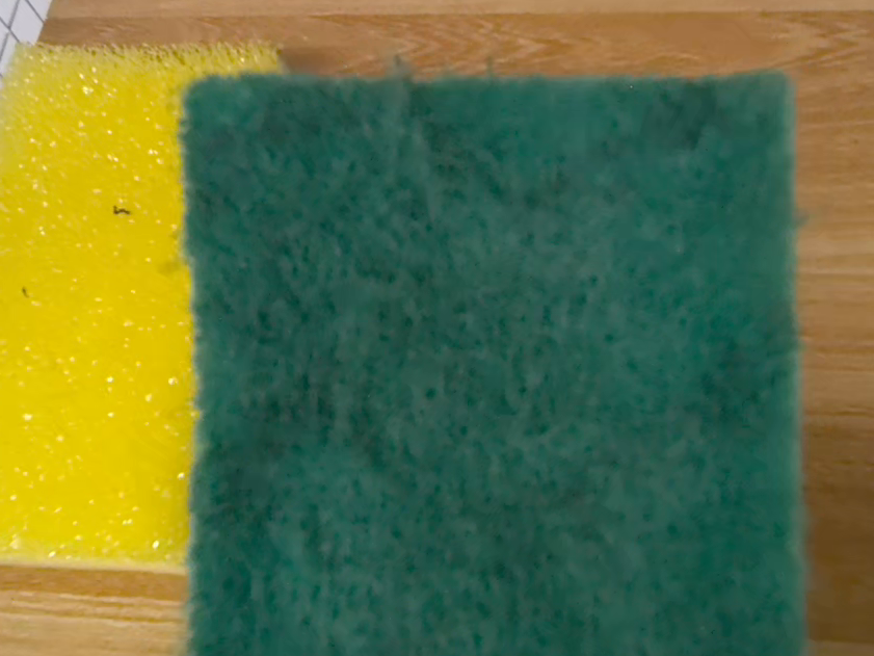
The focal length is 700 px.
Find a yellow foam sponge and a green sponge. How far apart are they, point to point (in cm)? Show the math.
Yellow foam sponge: at (33, 446), depth ≈ 13.9 cm
Green sponge: at (497, 624), depth ≈ 7.3 cm
Difference in the image plane ≈ 9.3 cm
Depth difference = 13.9 - 7.3 = 6.6 cm
Distance = √(difference in the image plane² + depth difference²) = √(9.3² + 6.6²) = 11.4 cm
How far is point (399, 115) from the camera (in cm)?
7.7
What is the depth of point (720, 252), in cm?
7.6
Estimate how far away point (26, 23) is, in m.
0.201
